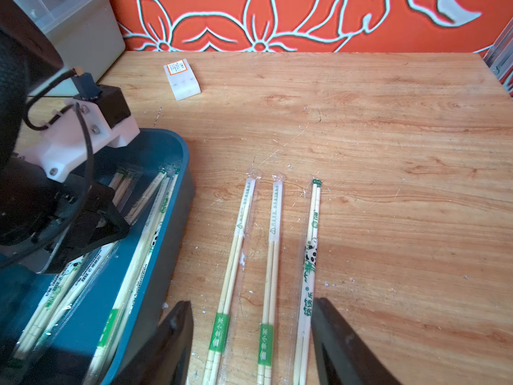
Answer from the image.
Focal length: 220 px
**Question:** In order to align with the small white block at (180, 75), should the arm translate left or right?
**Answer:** Left.

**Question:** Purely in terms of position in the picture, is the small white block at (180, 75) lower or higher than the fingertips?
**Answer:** Higher.

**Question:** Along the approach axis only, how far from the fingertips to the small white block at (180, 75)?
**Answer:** 0.389 m.

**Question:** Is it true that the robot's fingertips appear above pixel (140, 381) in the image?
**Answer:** Yes.

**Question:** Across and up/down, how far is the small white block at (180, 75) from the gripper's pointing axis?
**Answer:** Left by 0.140 m and up by 0.083 m.

